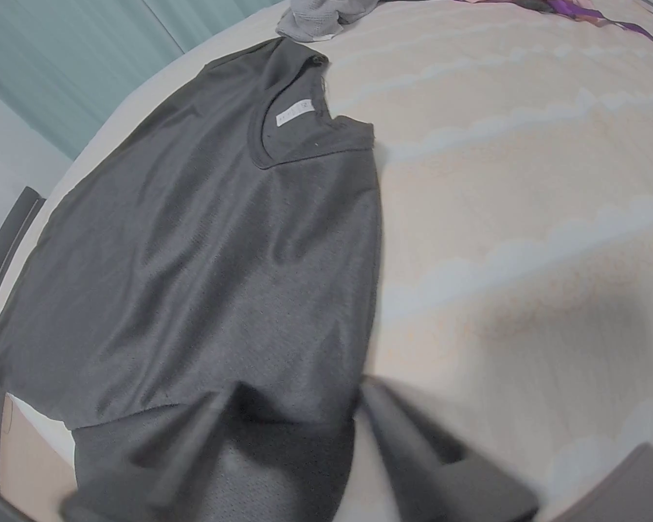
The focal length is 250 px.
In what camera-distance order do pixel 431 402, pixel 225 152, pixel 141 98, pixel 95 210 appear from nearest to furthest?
pixel 431 402, pixel 225 152, pixel 95 210, pixel 141 98

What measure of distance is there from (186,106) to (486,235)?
0.366 meters

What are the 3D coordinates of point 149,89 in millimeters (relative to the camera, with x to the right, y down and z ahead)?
(-620, -629, 656)

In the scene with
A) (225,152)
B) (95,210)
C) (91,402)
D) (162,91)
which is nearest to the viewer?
(91,402)

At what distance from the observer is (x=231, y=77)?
25.4cm

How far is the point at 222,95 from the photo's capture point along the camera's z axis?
23.9cm

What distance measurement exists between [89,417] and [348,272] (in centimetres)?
21.6

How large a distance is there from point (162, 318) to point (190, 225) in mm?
64

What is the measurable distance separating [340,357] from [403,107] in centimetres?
15.4

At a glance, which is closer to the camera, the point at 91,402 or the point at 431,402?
the point at 431,402

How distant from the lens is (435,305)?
9.0 cm

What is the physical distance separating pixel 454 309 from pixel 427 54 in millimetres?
215

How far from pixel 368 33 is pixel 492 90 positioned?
0.193 metres

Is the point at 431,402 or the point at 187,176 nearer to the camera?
the point at 431,402

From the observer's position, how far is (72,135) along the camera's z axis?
1.353m

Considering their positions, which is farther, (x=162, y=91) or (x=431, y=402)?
(x=162, y=91)

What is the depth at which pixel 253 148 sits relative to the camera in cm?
16.7

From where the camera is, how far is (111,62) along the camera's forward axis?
976mm

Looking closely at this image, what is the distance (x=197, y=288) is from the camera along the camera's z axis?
11.9cm

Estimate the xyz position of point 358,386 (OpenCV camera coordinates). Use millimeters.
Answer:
(15, 54, 102)

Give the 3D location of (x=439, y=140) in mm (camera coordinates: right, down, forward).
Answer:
(63, -64, 125)

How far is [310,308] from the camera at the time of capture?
0.401 feet

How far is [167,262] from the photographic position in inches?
5.58
